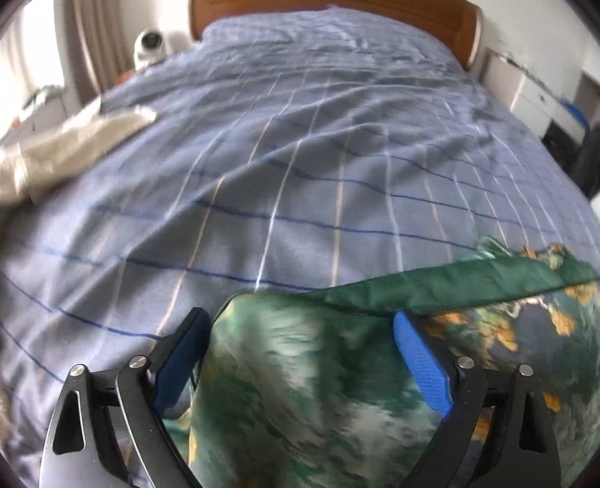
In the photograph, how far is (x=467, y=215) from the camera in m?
0.20

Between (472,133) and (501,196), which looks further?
(472,133)

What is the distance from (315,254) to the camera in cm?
16.4

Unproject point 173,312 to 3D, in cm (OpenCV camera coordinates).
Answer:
(-7.4, 4.0, 12.6)

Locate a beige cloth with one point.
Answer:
[65,149]

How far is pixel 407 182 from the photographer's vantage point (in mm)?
219

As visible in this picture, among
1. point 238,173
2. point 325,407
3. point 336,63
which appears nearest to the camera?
point 325,407

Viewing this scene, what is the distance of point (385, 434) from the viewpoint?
0.268 ft

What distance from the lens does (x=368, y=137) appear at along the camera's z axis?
25.0 cm

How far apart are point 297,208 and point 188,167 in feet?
0.35

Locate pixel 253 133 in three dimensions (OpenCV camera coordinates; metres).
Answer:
(-0.048, -0.115, 0.231)

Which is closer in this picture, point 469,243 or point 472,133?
point 469,243

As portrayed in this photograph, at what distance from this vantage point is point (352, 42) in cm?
75.7

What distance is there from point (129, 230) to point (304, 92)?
326 millimetres

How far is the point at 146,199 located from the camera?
6.64 inches

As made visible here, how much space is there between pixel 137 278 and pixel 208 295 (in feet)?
0.17

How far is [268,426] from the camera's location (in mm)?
84

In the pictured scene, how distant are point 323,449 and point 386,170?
0.23m
